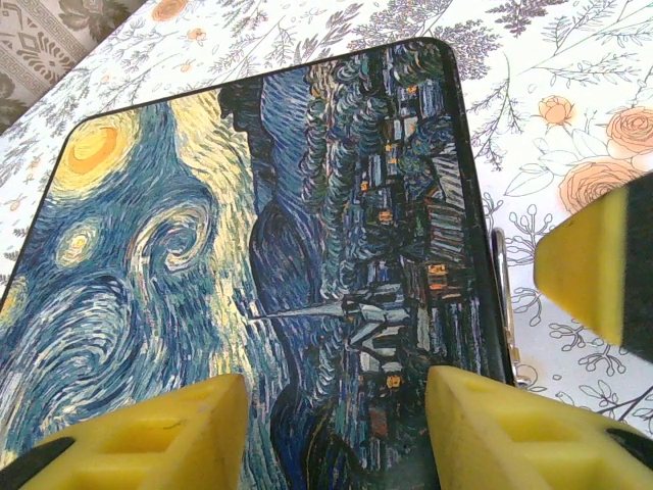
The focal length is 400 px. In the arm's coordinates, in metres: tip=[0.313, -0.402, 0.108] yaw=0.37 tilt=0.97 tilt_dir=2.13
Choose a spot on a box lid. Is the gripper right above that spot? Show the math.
Box lid: at (255, 235)
Going straight down, the gripper lands at: (346, 395)
Error right in the picture ≈ -0.029 m
Error up in the picture ≈ 0.051 m
Picture right, in the arm's axes = (cos(yaw), sin(yaw)) = (cos(0.37), sin(0.37)) = (0.932, 0.362)
Picture up, in the arm's axes = (-sin(yaw), cos(yaw)) = (-0.362, 0.932)
Move = error right * picture right + error up * picture up = -0.029 * (0.932, 0.362) + 0.051 * (-0.362, 0.932) = (-0.045, 0.037) m
Goal = tip + move = (0.313, -0.402) + (-0.045, 0.037) = (0.268, -0.365) m
Length of the move = sqrt((-0.045)^2 + 0.037^2) = 0.058 m
Lined up (within 0.02 m)? 0.058 >= 0.02, so no
